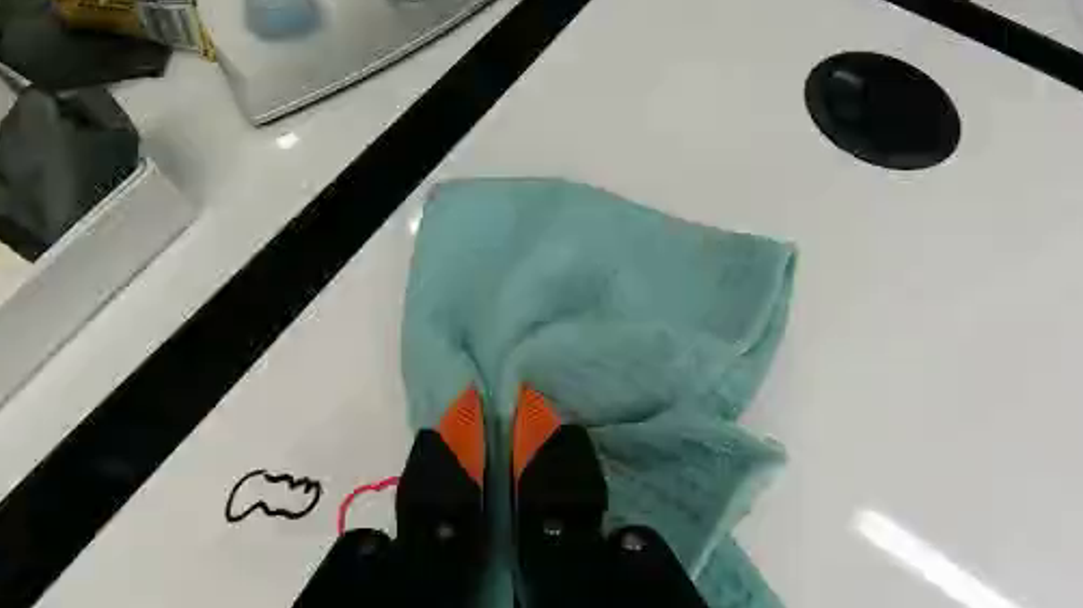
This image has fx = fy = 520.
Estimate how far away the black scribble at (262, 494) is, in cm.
21.1
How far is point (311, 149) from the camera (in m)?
0.347
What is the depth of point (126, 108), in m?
0.365
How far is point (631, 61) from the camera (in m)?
0.312
